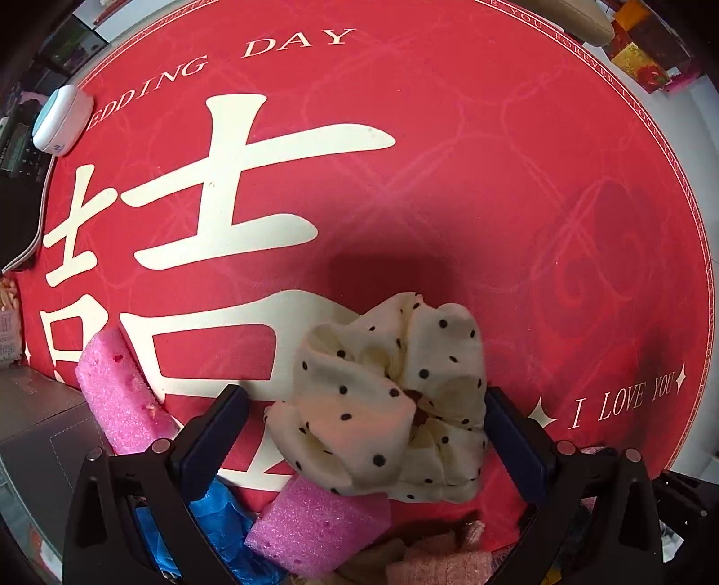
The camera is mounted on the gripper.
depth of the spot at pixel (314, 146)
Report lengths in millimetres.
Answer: 104 mm.
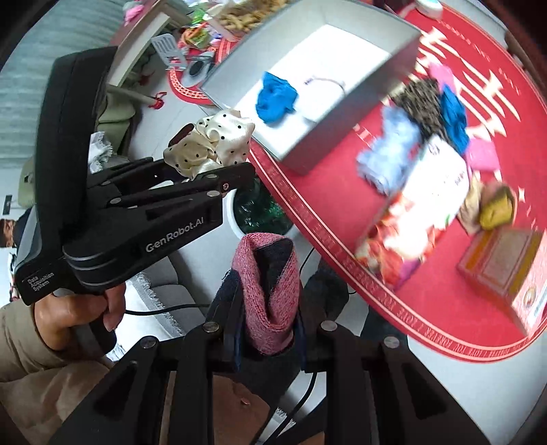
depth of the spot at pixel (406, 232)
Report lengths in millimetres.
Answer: 164 mm.
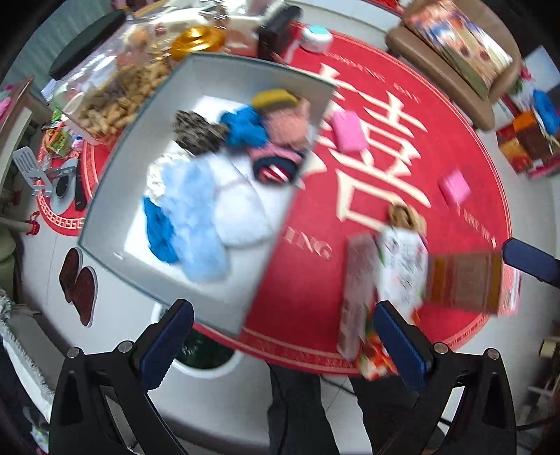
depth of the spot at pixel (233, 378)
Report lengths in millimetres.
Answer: 645 mm.
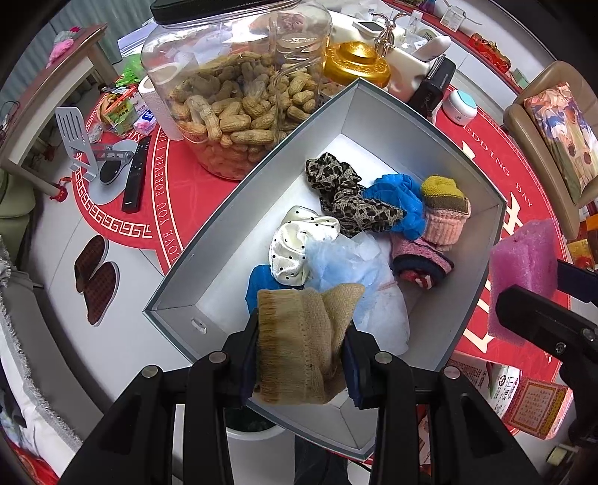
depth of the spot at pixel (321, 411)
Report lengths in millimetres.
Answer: 184 mm.
